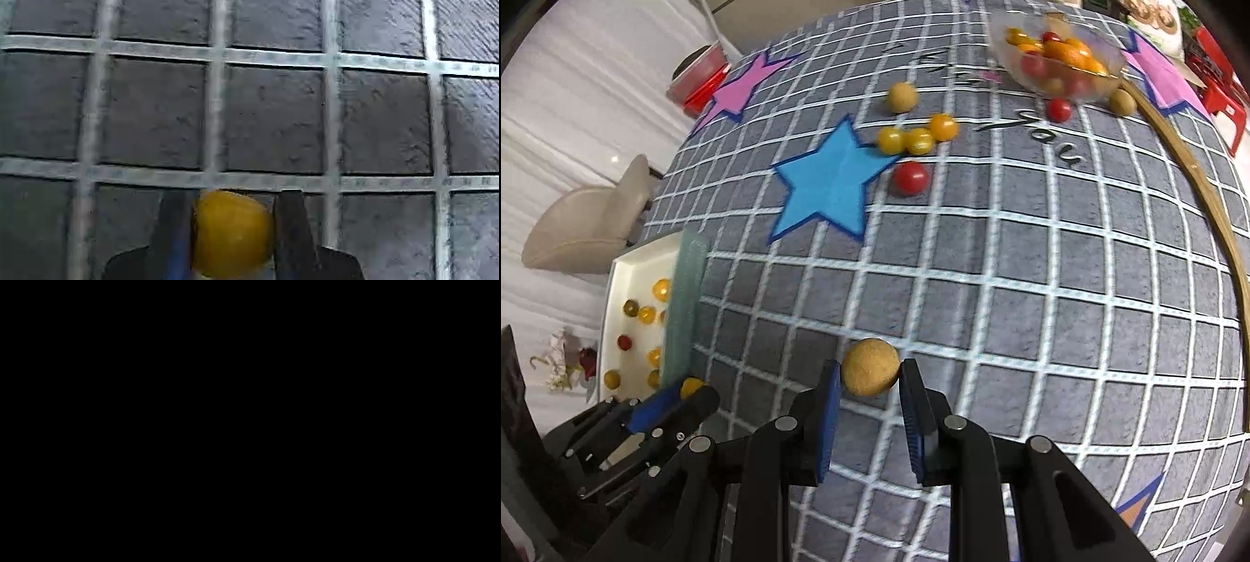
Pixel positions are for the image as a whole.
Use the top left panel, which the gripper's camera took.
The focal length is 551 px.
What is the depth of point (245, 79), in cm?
18.2
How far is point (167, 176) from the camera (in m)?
0.168
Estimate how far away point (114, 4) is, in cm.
18.8
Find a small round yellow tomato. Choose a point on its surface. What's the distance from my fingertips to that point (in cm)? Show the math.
Where the fingertips would meet: pixel (232, 208), depth ≈ 13.1 cm
Small round yellow tomato: pixel (228, 235), depth ≈ 10.8 cm
Forward = object depth − fingertip depth = 10.8 − 13.1 = -2.3 cm
Right of the fingertips ≈ -0.1 cm
Down from the fingertips ≈ 0.0 cm
Straight-line distance = √(forward² + right² + down²) = √((-2.3)² + (-0.1)² + 0.0²) = 2.3 cm
